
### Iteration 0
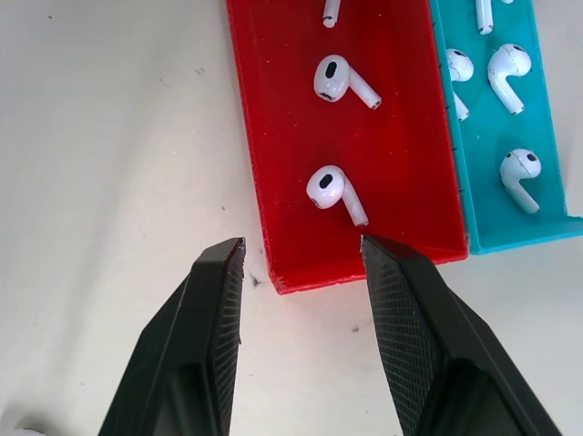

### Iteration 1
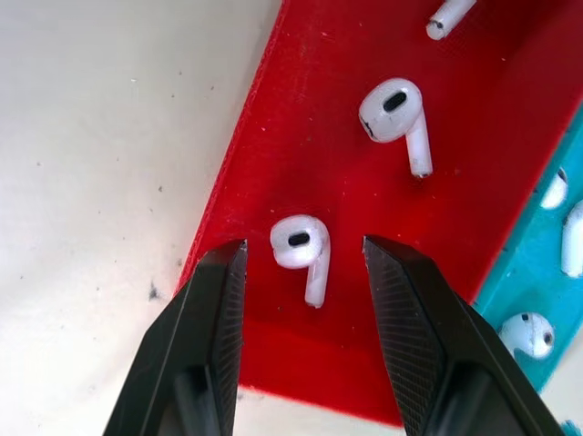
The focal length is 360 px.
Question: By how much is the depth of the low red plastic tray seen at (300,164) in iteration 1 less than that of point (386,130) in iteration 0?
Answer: 6.3 cm.

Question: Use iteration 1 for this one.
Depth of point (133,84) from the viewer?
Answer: 11.1 cm.

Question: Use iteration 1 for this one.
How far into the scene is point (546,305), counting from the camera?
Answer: 14.2 cm.

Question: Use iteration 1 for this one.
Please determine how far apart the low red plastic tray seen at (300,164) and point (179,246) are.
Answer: 5.0 cm.

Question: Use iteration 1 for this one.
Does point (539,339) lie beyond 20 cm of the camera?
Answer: No.

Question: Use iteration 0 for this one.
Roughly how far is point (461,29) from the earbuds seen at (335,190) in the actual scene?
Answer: 11.4 cm.

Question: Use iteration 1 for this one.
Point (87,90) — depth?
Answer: 10.9 cm.

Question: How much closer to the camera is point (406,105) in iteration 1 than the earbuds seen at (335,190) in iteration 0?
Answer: 5.5 cm.

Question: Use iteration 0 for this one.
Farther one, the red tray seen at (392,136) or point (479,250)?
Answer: The red tray seen at (392,136).

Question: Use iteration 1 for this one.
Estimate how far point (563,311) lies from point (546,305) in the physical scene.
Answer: 0.9 cm.

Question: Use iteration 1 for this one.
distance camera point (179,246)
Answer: 12.3 cm.

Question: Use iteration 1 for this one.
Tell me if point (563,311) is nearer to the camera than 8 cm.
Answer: No.

